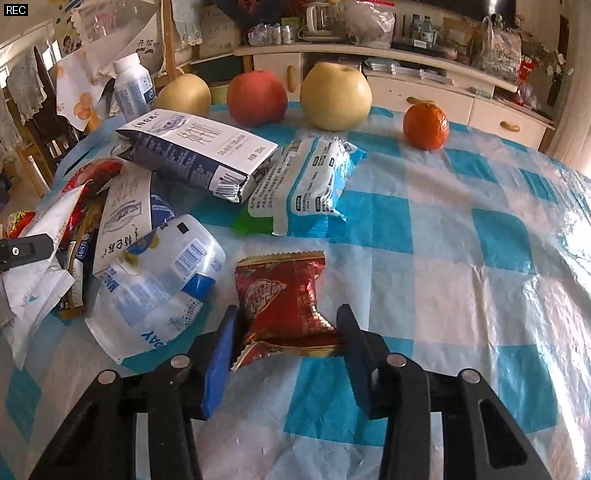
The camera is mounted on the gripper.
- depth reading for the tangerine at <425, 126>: 22 centimeters
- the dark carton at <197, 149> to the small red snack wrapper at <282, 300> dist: 12 centimeters
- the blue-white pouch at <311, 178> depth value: 16 centimeters
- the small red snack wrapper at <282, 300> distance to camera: 11 centimeters
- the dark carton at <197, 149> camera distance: 16 centimeters
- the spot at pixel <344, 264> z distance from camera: 15 centimeters
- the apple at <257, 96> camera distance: 25 centimeters
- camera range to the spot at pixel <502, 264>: 14 centimeters
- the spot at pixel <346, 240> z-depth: 16 centimeters
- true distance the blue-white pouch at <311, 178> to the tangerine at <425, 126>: 15 centimeters
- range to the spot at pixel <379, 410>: 6 centimeters
